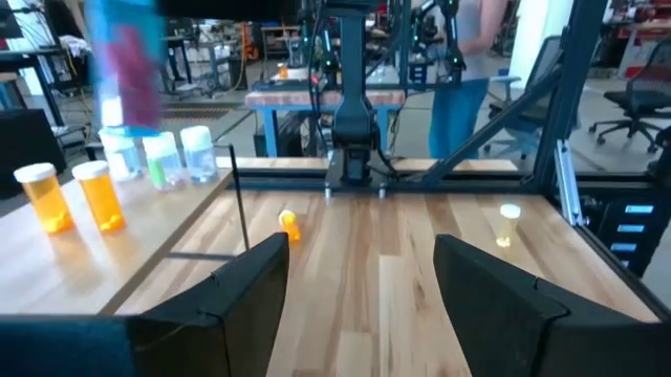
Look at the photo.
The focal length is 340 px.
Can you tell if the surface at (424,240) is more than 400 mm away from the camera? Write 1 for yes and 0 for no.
1

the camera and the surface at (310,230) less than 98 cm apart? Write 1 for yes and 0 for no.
1

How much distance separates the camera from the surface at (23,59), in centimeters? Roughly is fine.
roughly 324 cm

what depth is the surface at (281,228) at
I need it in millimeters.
roughly 587 mm

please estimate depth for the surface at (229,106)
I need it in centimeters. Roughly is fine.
roughly 459 cm

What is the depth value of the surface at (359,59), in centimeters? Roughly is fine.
roughly 58 cm

